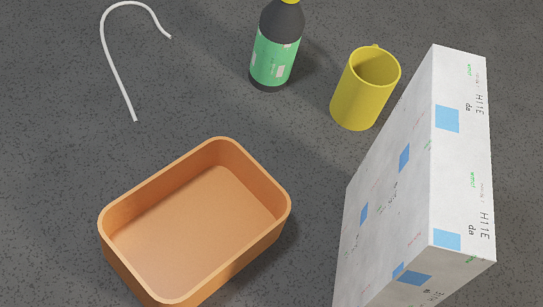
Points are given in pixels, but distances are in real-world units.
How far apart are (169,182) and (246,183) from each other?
10.2 cm

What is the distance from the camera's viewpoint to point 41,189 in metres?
0.680

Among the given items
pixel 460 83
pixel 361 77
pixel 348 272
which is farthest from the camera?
pixel 361 77

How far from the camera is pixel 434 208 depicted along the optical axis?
0.420 metres

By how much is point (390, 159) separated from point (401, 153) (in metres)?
0.037

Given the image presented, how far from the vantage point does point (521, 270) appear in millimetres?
737

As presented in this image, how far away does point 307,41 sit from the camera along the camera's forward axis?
35.29 inches

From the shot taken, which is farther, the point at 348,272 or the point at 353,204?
the point at 353,204

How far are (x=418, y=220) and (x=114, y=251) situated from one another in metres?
0.324

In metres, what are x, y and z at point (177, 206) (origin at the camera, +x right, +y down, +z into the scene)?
(-0.119, 0.067, 0.696)

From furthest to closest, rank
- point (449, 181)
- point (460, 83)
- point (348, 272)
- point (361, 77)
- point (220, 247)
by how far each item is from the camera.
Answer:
point (361, 77) > point (220, 247) > point (348, 272) > point (460, 83) > point (449, 181)

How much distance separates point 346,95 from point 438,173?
1.127ft

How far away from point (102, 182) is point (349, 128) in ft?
1.168

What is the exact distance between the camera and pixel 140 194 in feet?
2.111

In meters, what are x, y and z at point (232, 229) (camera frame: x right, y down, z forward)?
(-0.049, 0.095, 0.693)

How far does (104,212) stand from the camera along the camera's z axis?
607 millimetres

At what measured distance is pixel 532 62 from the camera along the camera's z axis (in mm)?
964

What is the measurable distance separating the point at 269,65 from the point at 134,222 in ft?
0.934

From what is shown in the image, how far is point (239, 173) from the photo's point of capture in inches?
28.37

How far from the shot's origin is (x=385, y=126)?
0.621 meters

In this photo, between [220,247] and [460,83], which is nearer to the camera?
[460,83]

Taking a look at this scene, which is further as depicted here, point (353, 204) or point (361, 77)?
point (361, 77)

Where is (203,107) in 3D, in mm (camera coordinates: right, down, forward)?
(-98, -66, 789)
